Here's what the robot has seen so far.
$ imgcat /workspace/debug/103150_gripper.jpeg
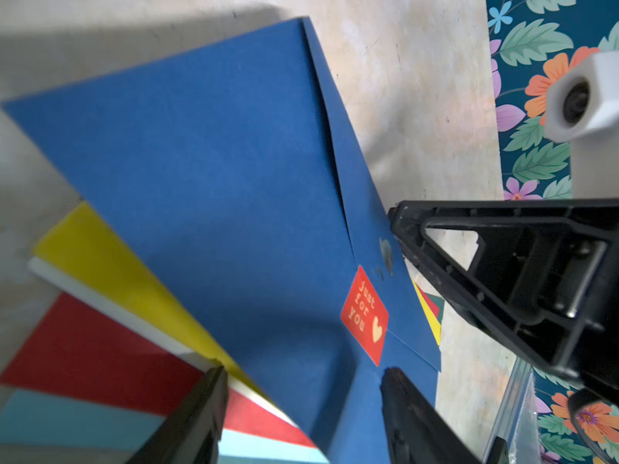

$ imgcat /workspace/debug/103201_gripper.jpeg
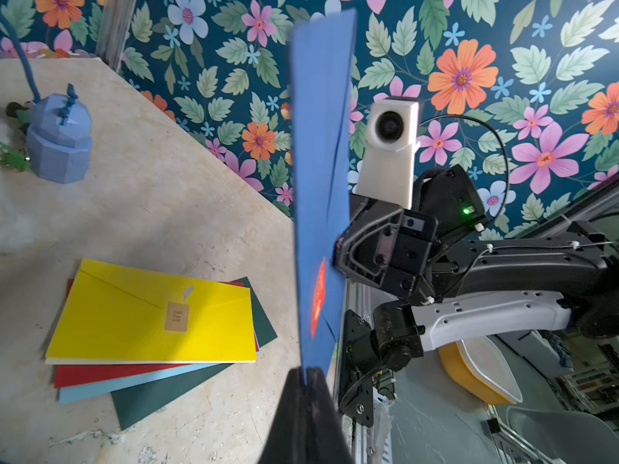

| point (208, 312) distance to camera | 37.3 centimeters |
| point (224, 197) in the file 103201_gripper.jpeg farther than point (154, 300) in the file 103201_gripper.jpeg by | 21.7 centimeters |
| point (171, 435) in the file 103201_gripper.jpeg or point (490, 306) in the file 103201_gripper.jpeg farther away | Point (490, 306) in the file 103201_gripper.jpeg |
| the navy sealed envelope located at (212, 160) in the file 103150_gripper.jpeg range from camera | 8.3 centimeters |
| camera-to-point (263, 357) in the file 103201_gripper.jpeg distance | 39.0 centimeters |
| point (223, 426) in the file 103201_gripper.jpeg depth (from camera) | 30.3 centimeters |
